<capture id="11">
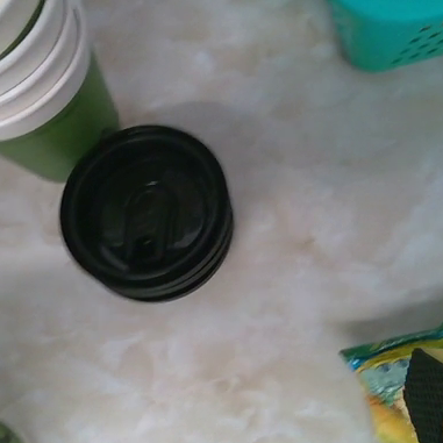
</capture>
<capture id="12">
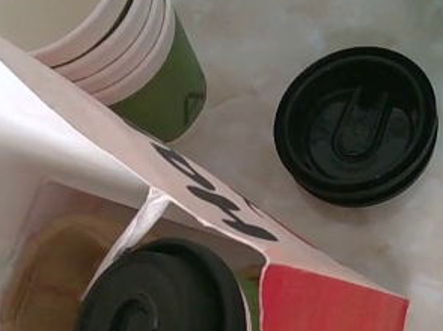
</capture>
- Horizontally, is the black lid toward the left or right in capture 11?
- Left
